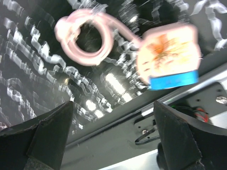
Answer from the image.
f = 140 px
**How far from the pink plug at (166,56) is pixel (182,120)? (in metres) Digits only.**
0.100

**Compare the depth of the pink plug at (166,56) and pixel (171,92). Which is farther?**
pixel (171,92)

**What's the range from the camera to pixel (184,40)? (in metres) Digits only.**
0.158

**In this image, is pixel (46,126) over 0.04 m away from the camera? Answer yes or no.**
yes

